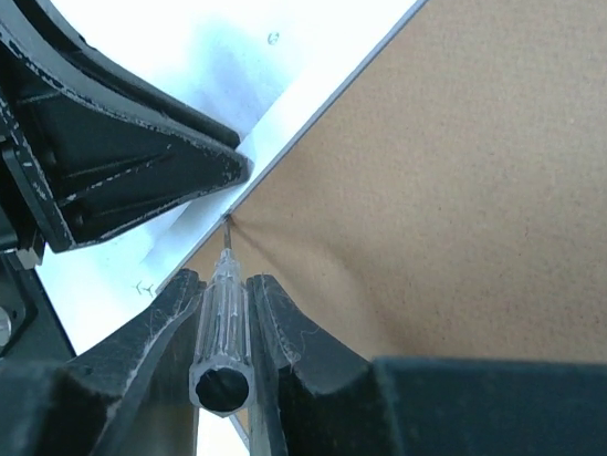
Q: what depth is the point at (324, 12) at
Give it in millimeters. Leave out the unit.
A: 219
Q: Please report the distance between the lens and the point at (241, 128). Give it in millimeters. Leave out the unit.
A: 242
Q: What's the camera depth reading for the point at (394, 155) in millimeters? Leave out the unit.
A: 187
